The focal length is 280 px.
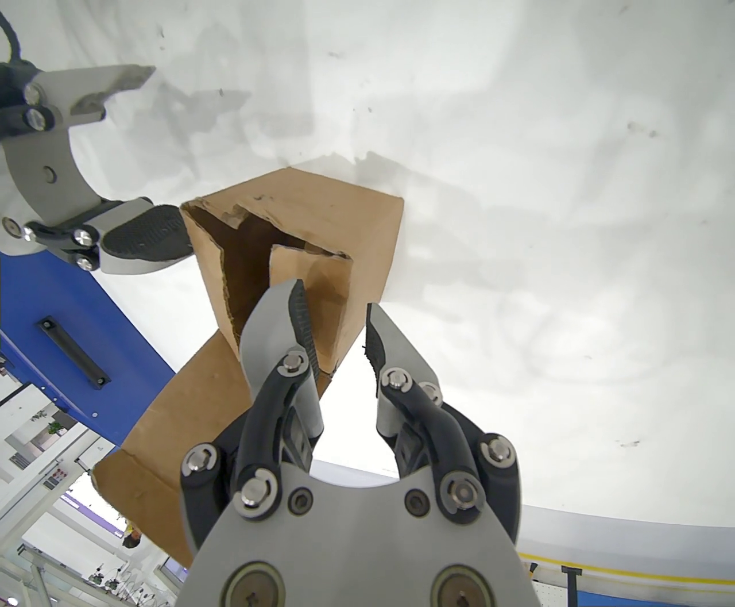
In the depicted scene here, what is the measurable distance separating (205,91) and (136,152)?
104mm

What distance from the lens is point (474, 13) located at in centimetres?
10.4

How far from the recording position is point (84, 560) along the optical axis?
4.87m

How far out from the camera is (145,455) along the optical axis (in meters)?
0.14

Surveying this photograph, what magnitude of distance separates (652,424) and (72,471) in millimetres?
8668

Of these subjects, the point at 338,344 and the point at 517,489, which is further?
the point at 338,344

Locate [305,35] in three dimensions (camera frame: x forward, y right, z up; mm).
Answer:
(132, -27, 140)

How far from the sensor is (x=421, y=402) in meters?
0.08

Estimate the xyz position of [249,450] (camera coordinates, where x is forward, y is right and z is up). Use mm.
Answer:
(69, -28, -35)

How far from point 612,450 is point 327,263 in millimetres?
267

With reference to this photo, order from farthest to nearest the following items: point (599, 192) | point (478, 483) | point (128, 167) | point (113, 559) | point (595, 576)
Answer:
1. point (113, 559)
2. point (595, 576)
3. point (128, 167)
4. point (599, 192)
5. point (478, 483)

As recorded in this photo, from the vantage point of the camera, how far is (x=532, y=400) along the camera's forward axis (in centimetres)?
20.9

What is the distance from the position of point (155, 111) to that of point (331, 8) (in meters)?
0.15

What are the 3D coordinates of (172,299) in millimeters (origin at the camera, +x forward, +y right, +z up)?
(339, -233, 14)

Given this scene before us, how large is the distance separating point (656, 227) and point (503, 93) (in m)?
0.10

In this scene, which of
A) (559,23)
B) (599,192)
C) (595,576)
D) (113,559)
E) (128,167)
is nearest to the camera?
(559,23)

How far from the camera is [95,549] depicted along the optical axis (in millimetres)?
5043

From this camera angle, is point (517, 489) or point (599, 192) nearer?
point (517, 489)

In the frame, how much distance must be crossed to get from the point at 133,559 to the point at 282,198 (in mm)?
8615

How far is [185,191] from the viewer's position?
22.6cm

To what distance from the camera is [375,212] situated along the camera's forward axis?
0.14 m

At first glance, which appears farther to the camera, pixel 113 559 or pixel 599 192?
pixel 113 559

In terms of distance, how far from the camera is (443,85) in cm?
12.3
